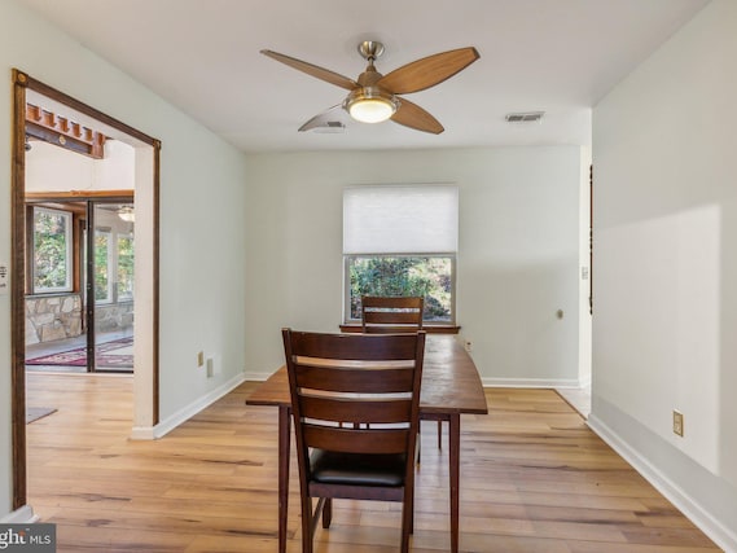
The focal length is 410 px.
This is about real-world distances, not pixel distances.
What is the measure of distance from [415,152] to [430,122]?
1885 mm

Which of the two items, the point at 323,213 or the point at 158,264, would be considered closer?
the point at 158,264

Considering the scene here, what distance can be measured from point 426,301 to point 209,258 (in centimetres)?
217

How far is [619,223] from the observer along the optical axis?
107 inches

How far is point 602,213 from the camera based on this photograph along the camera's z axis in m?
2.96

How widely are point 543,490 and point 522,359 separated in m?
1.99

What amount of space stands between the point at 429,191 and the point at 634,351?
2374 mm

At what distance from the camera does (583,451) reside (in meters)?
2.70

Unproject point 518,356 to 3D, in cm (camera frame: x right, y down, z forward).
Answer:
(153, 82, 411)

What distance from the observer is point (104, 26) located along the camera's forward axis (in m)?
2.16

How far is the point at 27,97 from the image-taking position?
2.09 metres

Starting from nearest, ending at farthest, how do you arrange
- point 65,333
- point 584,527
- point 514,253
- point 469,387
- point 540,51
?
1. point 469,387
2. point 584,527
3. point 540,51
4. point 514,253
5. point 65,333

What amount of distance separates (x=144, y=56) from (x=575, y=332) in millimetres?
4204

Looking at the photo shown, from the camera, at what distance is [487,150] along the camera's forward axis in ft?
13.6

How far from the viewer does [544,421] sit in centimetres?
321

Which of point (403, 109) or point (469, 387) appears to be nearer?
point (469, 387)

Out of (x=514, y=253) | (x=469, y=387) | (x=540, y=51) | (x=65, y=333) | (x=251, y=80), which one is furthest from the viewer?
(x=65, y=333)

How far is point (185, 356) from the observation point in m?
3.37

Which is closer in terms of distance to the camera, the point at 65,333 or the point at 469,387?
the point at 469,387

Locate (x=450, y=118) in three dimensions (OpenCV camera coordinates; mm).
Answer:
(676, -1303, 3351)

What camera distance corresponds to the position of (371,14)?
1998 millimetres

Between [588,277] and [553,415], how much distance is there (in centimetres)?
156

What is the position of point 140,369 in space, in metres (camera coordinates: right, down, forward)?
(-1.61, 0.66, 2.94)
